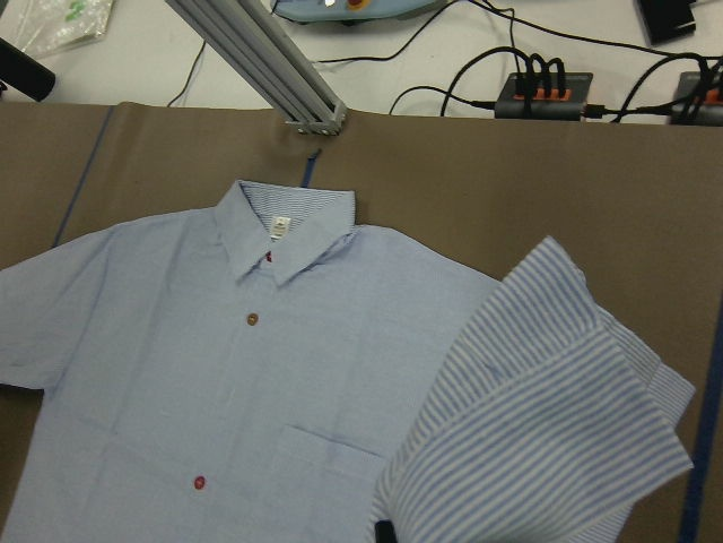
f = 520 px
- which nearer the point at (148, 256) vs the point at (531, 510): The point at (531, 510)
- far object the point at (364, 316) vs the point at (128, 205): The point at (128, 205)
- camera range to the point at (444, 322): 46 centimetres
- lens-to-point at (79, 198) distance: 76 centimetres
